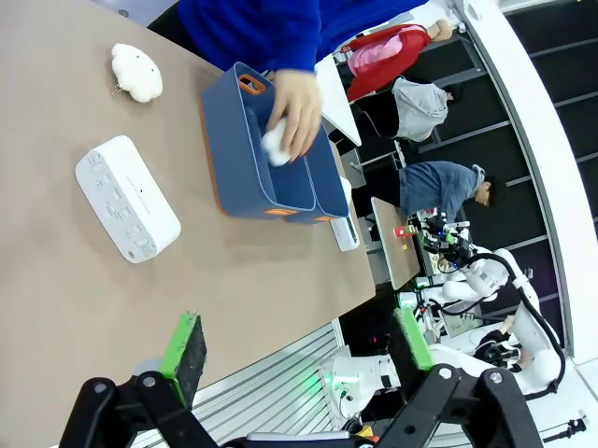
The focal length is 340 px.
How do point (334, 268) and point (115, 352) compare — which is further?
point (334, 268)

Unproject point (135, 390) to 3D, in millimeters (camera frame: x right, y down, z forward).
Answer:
(-52, 52, 91)

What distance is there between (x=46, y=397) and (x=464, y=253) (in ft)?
3.679

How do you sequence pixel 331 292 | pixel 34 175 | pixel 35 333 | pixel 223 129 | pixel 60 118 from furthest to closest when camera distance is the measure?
pixel 331 292
pixel 223 129
pixel 60 118
pixel 34 175
pixel 35 333

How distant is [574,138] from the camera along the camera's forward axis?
10.053 feet

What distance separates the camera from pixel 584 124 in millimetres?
2962

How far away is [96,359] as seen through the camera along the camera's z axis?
293 mm

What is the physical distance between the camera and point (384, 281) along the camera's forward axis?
214.3 centimetres

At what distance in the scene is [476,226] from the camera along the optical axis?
409.3 centimetres

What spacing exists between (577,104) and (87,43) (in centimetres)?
474.1

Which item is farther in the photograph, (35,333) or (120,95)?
(120,95)

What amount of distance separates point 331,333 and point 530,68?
4.170 meters

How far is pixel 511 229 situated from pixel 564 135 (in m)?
1.431

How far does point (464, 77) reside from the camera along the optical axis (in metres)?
3.690

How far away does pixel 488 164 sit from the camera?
153.46 inches

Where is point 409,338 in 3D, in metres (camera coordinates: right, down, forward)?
(0.042, 0.041, 0.119)

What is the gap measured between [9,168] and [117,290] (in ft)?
0.605

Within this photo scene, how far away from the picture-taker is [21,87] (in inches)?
10.64

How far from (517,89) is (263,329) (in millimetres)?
4314

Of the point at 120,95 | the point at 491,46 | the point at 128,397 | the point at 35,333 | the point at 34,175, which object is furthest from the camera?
the point at 491,46

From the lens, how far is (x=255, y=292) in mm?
575

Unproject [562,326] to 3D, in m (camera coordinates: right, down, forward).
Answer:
(3.692, 1.358, 3.572)

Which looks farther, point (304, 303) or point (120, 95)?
point (304, 303)
